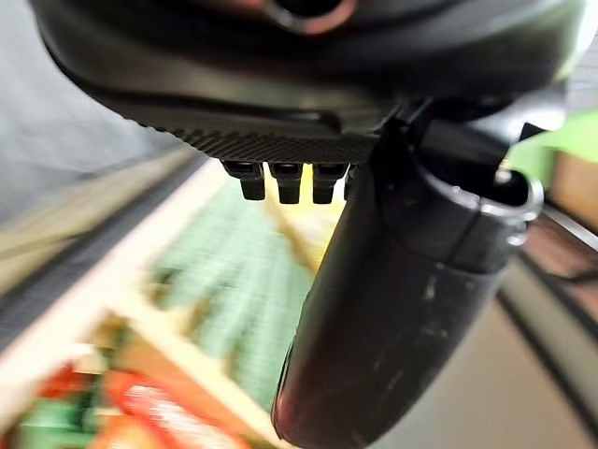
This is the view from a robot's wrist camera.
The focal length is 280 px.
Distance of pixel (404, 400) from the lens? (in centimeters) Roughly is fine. about 7 cm
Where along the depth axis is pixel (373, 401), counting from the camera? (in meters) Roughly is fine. about 0.07 m
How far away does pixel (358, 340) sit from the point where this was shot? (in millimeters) about 64 mm
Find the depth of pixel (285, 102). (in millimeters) about 46 mm
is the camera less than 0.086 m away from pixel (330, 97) yep
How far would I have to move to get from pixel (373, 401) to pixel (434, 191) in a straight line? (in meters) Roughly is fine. about 0.06 m
